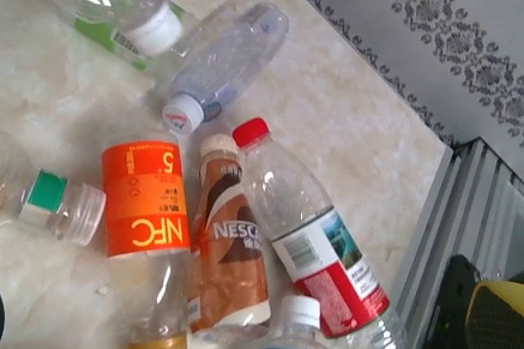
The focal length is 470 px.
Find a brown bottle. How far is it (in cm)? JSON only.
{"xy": [229, 305], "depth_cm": 31.7}
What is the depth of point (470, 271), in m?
0.525
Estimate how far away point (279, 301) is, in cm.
40.2
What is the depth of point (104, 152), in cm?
34.2
